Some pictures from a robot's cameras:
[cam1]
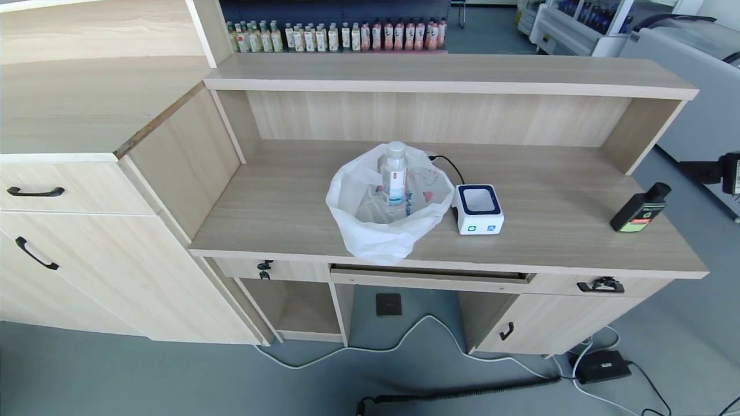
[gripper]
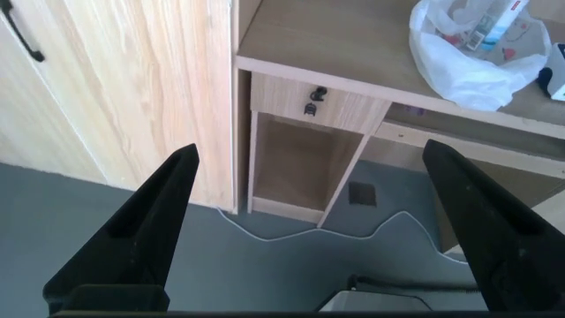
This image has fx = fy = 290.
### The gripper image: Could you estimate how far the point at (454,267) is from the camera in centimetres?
111.7 cm

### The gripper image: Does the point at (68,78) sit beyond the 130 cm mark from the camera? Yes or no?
no

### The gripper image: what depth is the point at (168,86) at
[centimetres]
63.5 cm

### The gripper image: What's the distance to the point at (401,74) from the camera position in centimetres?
58.6 cm

